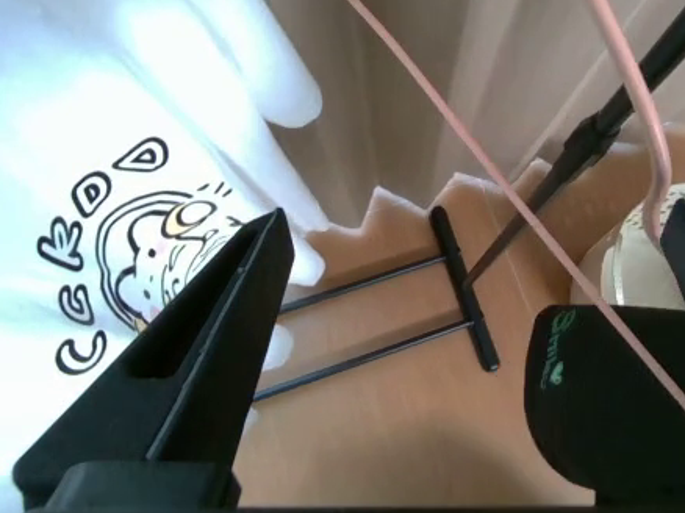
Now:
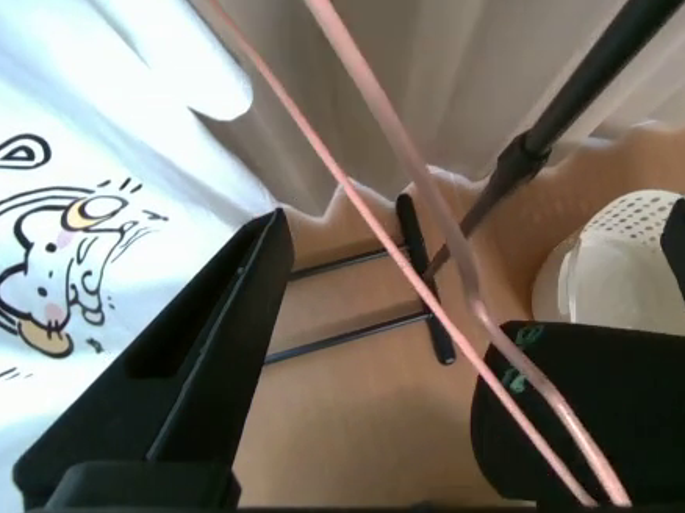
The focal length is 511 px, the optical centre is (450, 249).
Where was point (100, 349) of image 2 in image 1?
hidden
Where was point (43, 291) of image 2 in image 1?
[147, 294]
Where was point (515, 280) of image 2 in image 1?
[553, 285]
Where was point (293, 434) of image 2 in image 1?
[344, 448]
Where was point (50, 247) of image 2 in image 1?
[151, 253]
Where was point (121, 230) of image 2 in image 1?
[203, 239]
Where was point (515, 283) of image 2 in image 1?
[553, 288]
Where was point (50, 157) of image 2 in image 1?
[167, 160]
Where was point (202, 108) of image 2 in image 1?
[275, 116]
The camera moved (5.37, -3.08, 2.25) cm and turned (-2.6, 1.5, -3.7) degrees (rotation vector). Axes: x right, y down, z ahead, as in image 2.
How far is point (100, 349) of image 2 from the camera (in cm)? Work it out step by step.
Match in image 1: hidden, so can't triangulate
Depth by eye: about 43.8 cm
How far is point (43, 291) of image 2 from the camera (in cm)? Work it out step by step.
Match in image 1: (147, 294)
Lens distortion: too large to triangulate
Depth by eye: about 38.8 cm
